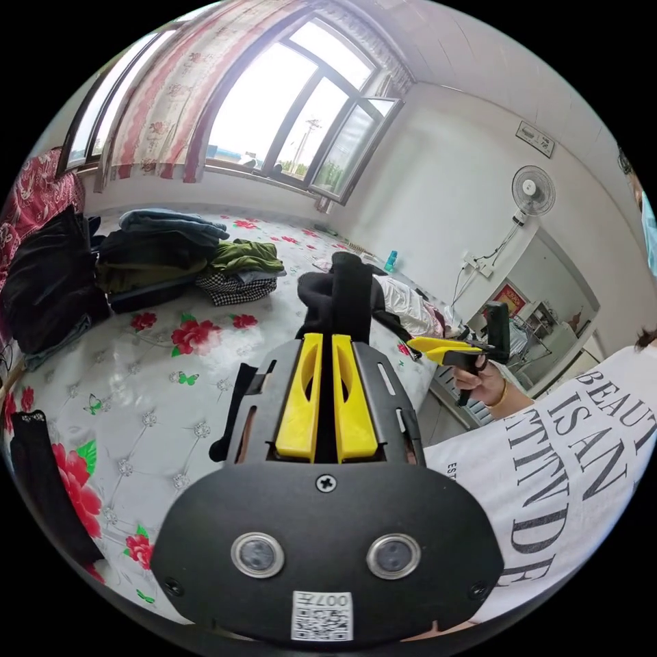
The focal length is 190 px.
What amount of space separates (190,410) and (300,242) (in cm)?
149.1

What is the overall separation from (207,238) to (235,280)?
0.165 meters

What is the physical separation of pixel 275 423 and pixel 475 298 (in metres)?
2.236

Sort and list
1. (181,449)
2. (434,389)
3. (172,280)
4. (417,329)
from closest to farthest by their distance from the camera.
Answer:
(181,449) → (172,280) → (417,329) → (434,389)

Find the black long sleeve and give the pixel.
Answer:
[345, 290]

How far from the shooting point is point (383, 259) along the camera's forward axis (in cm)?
215.1

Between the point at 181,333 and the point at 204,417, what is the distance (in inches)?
10.43

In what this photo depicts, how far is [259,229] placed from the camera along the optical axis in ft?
4.338

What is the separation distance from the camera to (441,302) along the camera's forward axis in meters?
1.884

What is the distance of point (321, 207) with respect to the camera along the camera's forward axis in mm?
2007

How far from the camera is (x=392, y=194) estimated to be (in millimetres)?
1798

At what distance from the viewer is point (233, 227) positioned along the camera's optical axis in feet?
3.779

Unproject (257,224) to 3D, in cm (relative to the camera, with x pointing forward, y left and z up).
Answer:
(139.2, 59.7, 90.7)

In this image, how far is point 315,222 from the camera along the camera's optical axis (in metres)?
2.181

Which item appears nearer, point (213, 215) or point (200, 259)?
point (200, 259)

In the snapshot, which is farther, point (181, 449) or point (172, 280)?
point (172, 280)

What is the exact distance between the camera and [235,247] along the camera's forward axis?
0.582 m

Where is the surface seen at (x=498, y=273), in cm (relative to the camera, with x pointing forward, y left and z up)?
(142.2, -168.6, 60.3)
